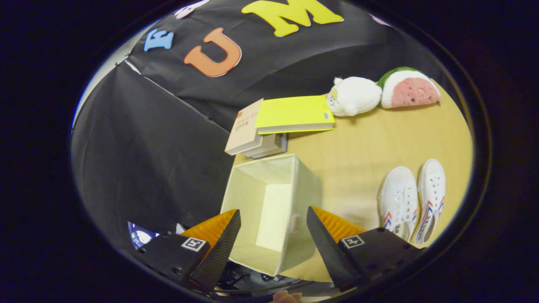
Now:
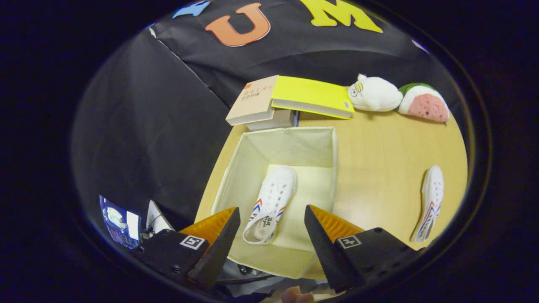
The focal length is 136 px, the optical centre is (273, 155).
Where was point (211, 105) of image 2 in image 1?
[215, 135]
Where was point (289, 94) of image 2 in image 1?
[270, 119]
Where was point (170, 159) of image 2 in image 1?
[189, 186]
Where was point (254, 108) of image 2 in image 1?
[245, 138]
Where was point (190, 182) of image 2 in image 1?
[212, 204]
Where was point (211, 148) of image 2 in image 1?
[225, 173]
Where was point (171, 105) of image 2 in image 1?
[179, 140]
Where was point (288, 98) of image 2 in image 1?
[270, 124]
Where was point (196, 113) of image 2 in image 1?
[204, 143]
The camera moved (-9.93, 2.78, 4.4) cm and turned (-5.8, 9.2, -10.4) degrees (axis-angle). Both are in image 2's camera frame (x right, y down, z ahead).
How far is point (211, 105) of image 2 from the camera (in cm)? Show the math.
Same point in image 1: (215, 135)
Lens distortion: too large to triangulate
Depth ≈ 74.6 cm
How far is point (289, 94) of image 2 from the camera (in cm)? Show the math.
Same point in image 1: (270, 119)
Lens distortion: too large to triangulate
Depth ≈ 37.5 cm
